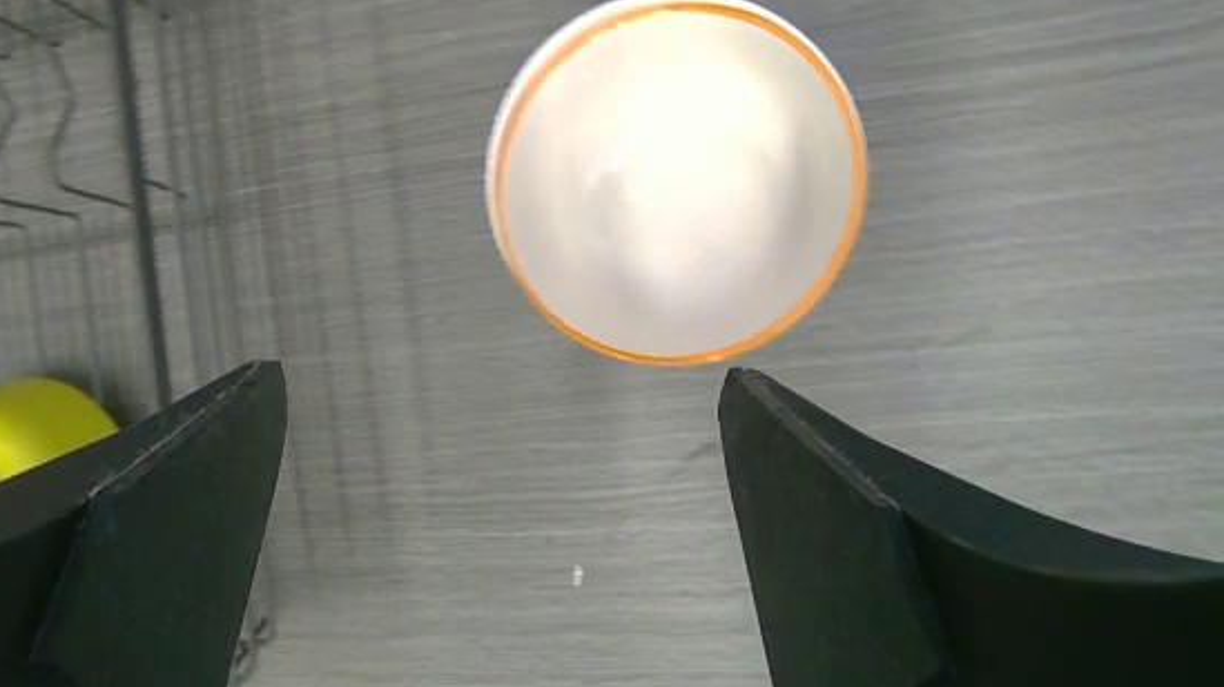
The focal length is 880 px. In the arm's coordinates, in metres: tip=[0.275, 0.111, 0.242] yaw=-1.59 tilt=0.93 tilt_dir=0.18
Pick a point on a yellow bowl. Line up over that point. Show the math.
Yellow bowl: pixel (23, 424)
Where the gripper would land: (601, 350)
Error right in the image ≈ -0.258 m
Error up in the image ≈ -0.041 m
Image right, in the arm's axes = (cos(yaw), sin(yaw)) = (cos(-1.59), sin(-1.59)) = (-0.019, -1.000)
Image up, in the arm's axes = (-sin(yaw), cos(yaw)) = (1.000, -0.019)
Move = error right × image right + error up × image up = -0.258 × (-0.019, -1.000) + (-0.041) × (1.000, -0.019) = (-0.036, 0.259) m
Target = tip + move = (0.275, 0.111) + (-0.036, 0.259) = (0.239, 0.370) m
Distance to move = √((-0.036)² + 0.259²) = 0.261 m
Lined up before moving (within 0.02 m)? 0.261 ≥ 0.02, so no
